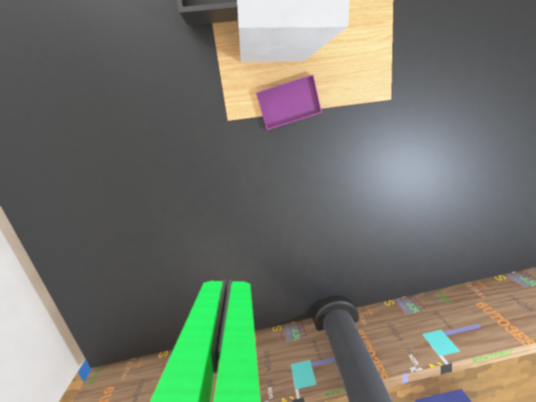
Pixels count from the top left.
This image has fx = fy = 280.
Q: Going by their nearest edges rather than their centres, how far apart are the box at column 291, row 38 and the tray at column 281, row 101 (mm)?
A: 21
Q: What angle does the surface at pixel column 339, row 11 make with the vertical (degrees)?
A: 90
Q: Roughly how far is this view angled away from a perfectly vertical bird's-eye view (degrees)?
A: 19
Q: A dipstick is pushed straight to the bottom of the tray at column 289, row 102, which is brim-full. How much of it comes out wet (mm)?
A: 8
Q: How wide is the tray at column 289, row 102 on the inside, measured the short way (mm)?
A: 53
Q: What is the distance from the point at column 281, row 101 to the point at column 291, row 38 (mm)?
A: 152
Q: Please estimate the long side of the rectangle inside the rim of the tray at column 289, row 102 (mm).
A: 85
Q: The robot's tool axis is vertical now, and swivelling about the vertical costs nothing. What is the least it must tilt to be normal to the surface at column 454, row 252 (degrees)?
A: 0
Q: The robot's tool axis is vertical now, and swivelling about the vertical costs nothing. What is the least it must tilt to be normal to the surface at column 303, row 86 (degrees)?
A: 0
